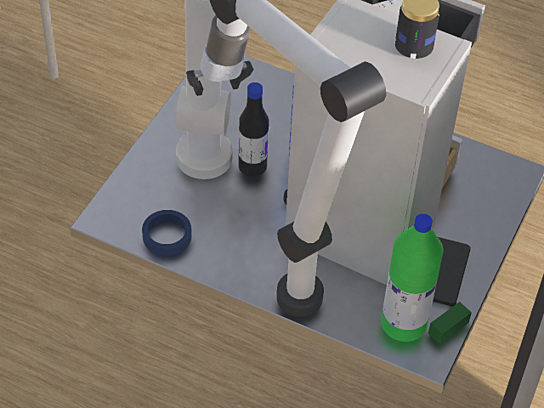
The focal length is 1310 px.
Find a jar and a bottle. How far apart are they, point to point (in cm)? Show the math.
Jar: pixel (416, 27), depth ≈ 215.3 cm
Bottle: pixel (411, 280), depth ≈ 231.2 cm
Offset across the image ≈ 42.6 cm
Depth offset = 231.2 - 215.3 = 15.9 cm
Straight-line distance = √(offset across the image² + depth offset²) = √(42.6² + 15.9²) = 45.5 cm
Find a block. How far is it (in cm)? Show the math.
Pixel: (450, 322)
Edge pixels: (431, 336), (467, 309)
Apparent size = √((467 - 431)² + (336 - 309)²) = 45 px
Real size ≈ 8.6 cm
Distance = focal length · real size / apparent size = 1310 · 8.6 / 45 = 250.4 cm
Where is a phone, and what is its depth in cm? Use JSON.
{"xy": [450, 271], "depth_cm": 255.8}
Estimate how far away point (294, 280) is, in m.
2.432
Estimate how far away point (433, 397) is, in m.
3.466
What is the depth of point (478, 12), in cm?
233.3
